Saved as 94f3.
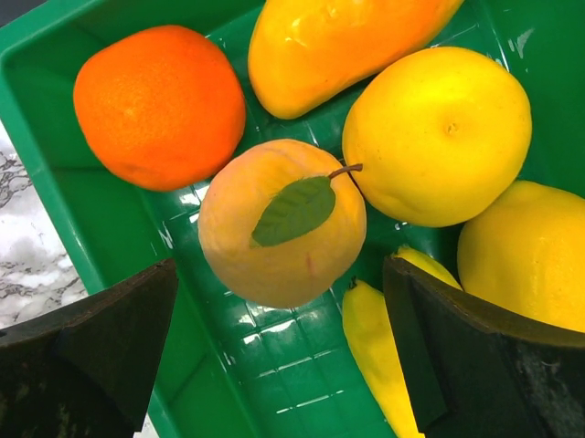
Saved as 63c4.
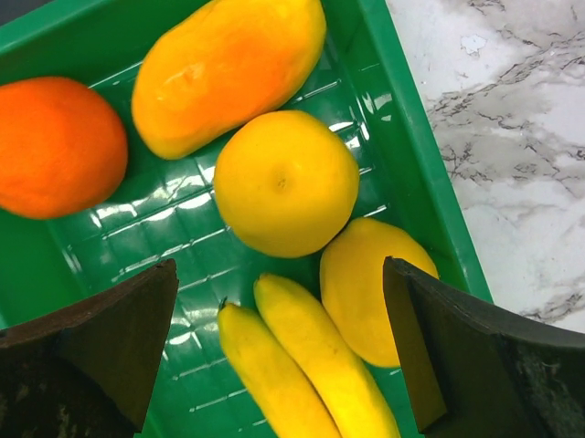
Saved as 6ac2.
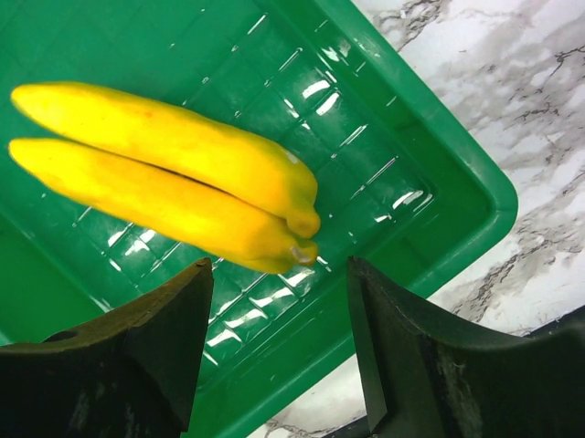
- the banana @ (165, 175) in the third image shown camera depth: 192 mm
